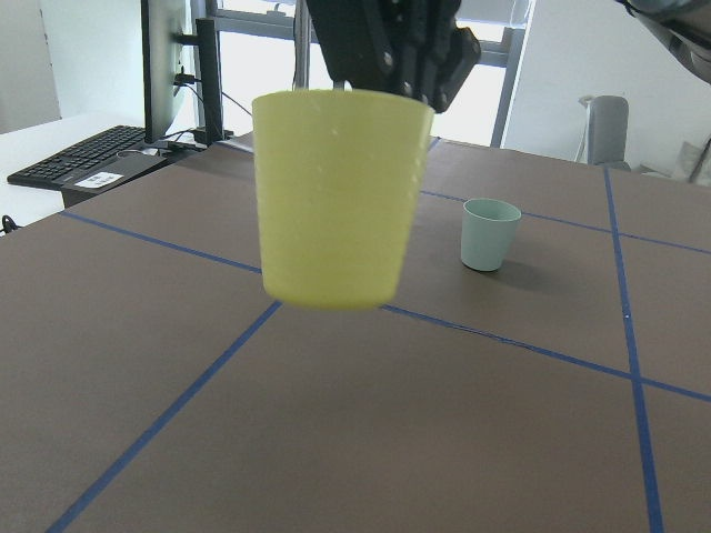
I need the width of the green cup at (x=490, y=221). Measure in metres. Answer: 0.067 metres.
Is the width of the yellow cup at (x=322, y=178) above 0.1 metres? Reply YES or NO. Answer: NO.
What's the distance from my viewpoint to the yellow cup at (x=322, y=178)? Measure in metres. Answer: 0.227 metres.
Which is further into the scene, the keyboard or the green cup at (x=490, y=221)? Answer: The keyboard.
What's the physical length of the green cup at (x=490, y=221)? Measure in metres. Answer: 0.104 metres.
